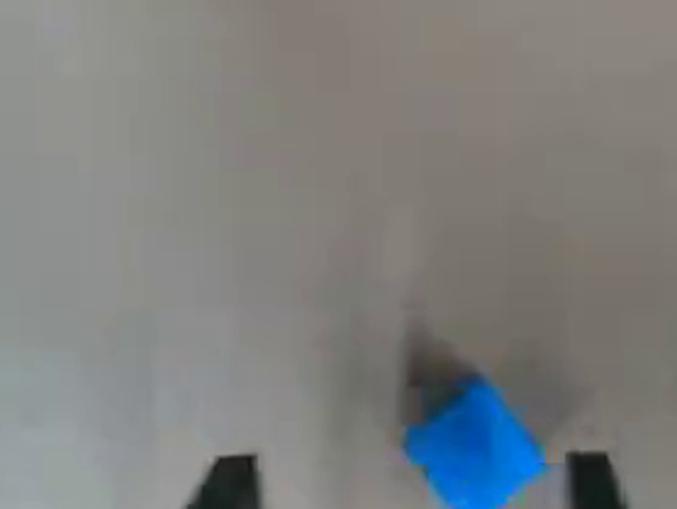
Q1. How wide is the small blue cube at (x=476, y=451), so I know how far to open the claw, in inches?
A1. ~0.8 in

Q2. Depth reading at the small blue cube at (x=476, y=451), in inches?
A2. ~7.3 in

